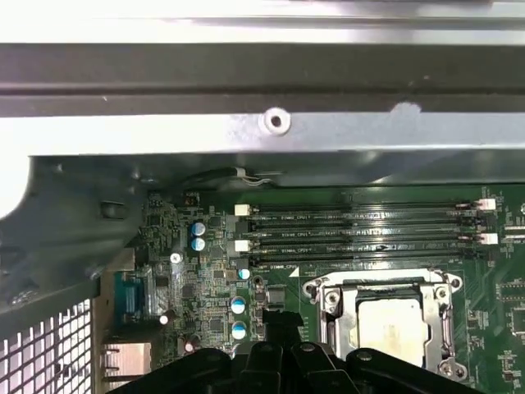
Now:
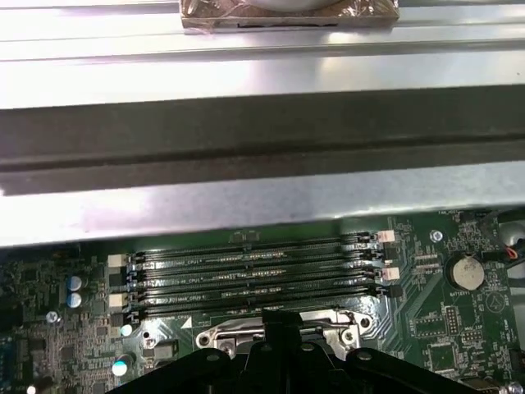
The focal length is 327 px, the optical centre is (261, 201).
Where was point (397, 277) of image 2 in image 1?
[495, 242]
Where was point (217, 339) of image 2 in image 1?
[323, 288]
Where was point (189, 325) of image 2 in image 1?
[297, 274]
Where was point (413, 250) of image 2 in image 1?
[504, 221]
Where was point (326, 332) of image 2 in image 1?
[422, 288]
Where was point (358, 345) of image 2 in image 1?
[448, 303]
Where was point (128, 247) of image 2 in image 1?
[245, 200]
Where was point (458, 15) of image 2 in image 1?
out of view
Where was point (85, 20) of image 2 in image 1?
out of view
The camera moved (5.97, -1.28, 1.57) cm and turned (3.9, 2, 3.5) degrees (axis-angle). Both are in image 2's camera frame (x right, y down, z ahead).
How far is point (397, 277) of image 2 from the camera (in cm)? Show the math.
Match in image 1: (495, 242)
Lens distortion: small
With the camera's turn undone = (495, 242) rotated by (-3.9, -2, -3.5) degrees = (483, 250)
Parallax in x = 483 − 397 = 86 px
Pixels from centre = 483 − 261 = 222 px
Depth = (focal length × move right − pixels from centre × move ahead) ÷ parallax = (327 × 5.97 − 222 × 1.57) ÷ 86 = (1952.19 − 348.54) ÷ 86 = 1603.65 ÷ 86 = 18.6 cm
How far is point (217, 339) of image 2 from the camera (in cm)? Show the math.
Match in image 1: (323, 288)
Lens distortion: small
With the camera's turn undone = (323, 288) rotated by (-3.9, -2, -3.5) degrees = (318, 308)
Parallax in x = 318 − 217 = 101 px
Pixels from centre = 318 − 261 = 57 px
Depth = (focal length × move right − pixels from centre × move ahead) ÷ parallax = (327 × 5.97 − 57 × 1.57) ÷ 101 = (1952.19 − 89.49) ÷ 101 = 1862.7 ÷ 101 = 18.4 cm
